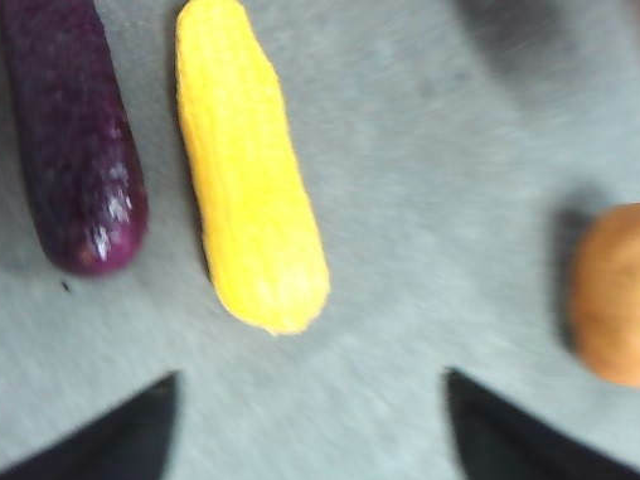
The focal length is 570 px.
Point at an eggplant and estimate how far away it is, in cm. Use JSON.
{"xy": [71, 122], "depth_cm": 20.2}
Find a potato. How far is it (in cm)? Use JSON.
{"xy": [639, 294], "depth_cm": 27.2}
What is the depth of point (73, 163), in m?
0.201
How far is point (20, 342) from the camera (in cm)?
21.8
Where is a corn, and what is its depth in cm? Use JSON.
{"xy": [250, 165], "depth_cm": 22.3}
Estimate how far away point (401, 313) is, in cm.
27.8
